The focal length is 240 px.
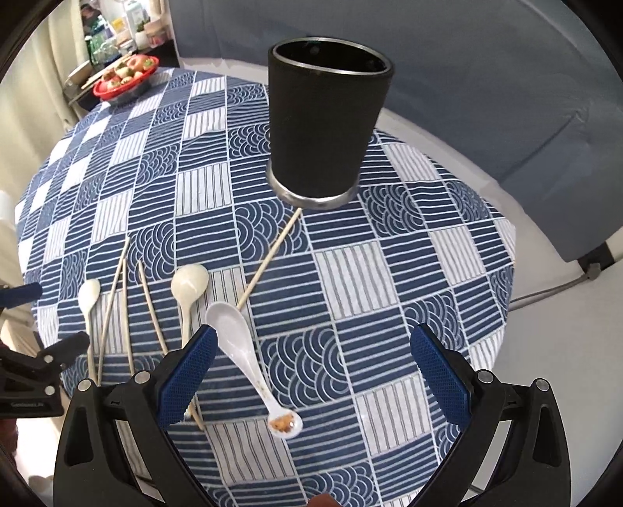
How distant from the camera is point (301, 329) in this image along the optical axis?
232mm

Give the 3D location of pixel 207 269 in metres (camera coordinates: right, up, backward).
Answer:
(-0.117, -0.014, -0.251)

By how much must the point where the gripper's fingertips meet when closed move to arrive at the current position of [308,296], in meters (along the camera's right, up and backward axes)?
(-0.005, -0.003, -0.114)

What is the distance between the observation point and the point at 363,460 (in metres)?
0.183

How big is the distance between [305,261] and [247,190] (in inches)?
4.64

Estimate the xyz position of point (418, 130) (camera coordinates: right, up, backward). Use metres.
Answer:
(0.178, 0.212, -0.334)

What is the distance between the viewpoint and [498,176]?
0.282 m

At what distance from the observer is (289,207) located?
0.276 meters

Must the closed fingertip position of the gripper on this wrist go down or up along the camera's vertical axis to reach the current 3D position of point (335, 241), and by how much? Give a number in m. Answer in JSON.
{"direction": "up", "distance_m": 0.054}

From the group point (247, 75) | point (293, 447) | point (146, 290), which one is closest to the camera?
point (293, 447)

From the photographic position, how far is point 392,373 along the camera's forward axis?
216 millimetres

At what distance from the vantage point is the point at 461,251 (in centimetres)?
26.7

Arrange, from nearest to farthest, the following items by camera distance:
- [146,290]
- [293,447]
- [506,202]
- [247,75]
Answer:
[293,447] < [146,290] < [506,202] < [247,75]

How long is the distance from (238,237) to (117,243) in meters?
0.195

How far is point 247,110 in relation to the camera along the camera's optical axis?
336 millimetres

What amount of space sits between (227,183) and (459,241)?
31.0 centimetres

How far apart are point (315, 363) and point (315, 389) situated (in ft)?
0.089

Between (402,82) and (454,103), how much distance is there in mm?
87

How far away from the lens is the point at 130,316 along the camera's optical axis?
232 millimetres

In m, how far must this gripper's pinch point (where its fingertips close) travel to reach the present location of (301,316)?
0.110

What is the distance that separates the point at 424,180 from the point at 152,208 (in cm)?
38.7

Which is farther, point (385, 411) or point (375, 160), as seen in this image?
point (375, 160)

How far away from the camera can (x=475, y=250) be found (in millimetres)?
270

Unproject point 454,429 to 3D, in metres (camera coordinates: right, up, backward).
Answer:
(0.171, -0.206, -0.194)

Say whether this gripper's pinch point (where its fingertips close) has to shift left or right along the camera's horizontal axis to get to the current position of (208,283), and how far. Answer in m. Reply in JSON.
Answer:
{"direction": "left", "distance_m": 0.115}

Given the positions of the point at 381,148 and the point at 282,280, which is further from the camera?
the point at 381,148

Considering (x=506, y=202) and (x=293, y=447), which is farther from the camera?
(x=506, y=202)
